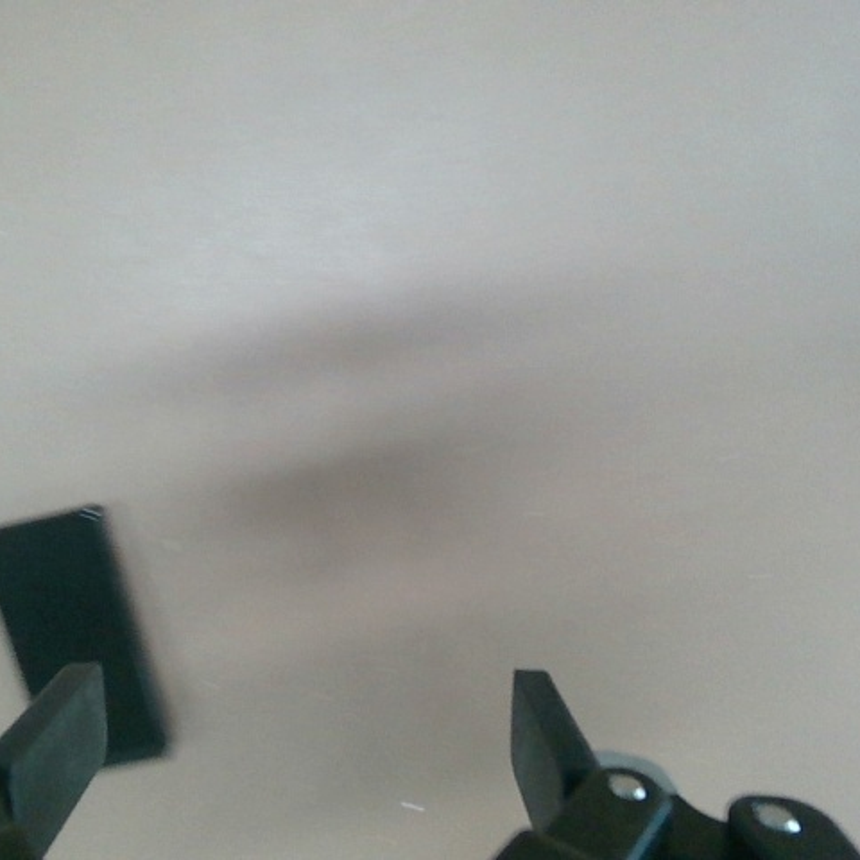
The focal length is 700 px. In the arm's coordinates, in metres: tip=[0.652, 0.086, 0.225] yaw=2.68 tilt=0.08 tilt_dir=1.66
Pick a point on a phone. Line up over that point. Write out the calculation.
Phone: pixel (52, 565)
Where the gripper would land: (321, 466)
Offset right in the picture: about -0.153 m
Offset up in the picture: about -0.052 m
Picture right, in the arm's axes = (cos(yaw), sin(yaw)) = (cos(2.68), sin(2.68)) = (-0.895, 0.445)
Picture up, in the arm's axes = (-sin(yaw), cos(yaw)) = (-0.445, -0.895)
Move = offset right * picture right + offset up * picture up = -0.153 * (-0.895, 0.445) + (-0.052) * (-0.445, -0.895) = (0.160, -0.022) m
New position = tip + move = (0.652, 0.086) + (0.160, -0.022) = (0.812, 0.064) m
Distance to move = sqrt(0.160^2 + (-0.022)^2) = 0.162 m
Lined up to begin with (within 0.02 m)? 0.162 >= 0.02, so no
